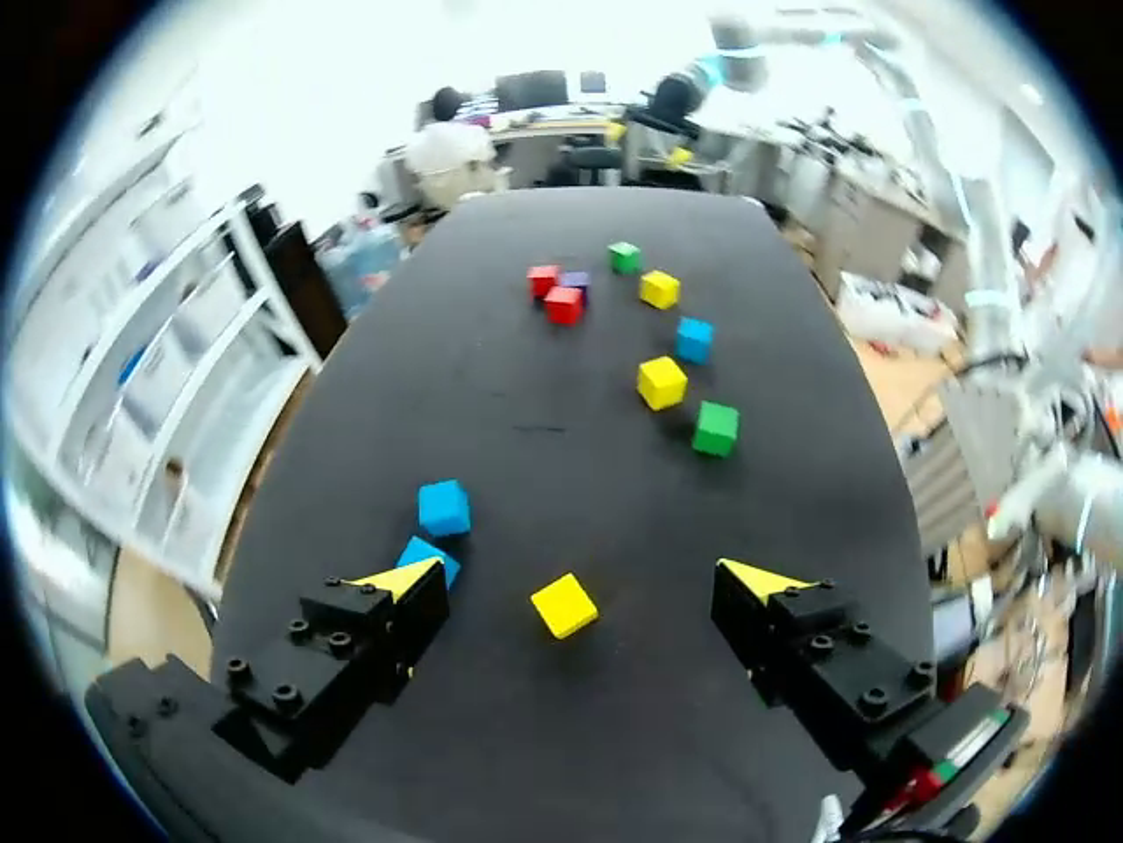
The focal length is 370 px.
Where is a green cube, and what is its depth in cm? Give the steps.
Location: (715, 434)
Edge pixels: (712, 453), (721, 406)
Span in the image = sqrt((721 - 712)**2 + (453 - 406)**2) = 48 px
Physical span ~ 3.8 cm
Depth = focal length * physical span / span in the image = 370 * 3.8 / 48 = 29.3 cm
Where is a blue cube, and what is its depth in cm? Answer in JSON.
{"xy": [443, 501], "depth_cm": 25.1}
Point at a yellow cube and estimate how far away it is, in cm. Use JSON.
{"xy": [564, 605], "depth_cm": 20.7}
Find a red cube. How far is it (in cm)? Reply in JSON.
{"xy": [564, 299], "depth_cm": 38.4}
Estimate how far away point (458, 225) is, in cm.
62.4
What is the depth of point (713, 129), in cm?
174.2
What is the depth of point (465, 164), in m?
1.575
